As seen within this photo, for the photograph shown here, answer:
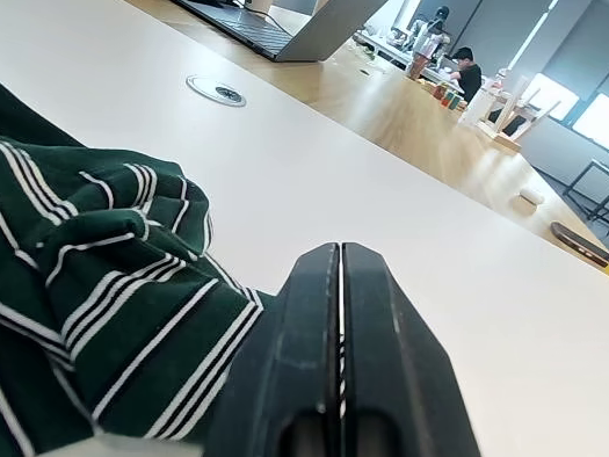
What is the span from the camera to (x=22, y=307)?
111mm

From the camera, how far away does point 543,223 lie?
2.135 ft

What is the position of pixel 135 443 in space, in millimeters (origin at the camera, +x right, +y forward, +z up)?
(-52, 109, -66)

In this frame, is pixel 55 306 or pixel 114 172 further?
pixel 114 172

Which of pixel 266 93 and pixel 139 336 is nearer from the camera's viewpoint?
pixel 139 336

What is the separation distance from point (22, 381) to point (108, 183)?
0.08 m

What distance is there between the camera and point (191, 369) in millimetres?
110

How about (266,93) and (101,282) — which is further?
(266,93)

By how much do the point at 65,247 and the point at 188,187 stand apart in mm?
90

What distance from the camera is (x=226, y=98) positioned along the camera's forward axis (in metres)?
0.38

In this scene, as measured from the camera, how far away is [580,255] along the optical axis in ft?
1.96

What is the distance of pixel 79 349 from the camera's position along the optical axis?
0.10m

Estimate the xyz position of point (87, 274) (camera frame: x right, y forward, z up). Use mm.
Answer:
(-67, 114, -14)

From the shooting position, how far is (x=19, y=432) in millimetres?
97

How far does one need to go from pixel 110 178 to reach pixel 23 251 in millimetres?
47

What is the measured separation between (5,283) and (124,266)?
0.108 feet

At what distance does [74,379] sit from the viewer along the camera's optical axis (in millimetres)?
112
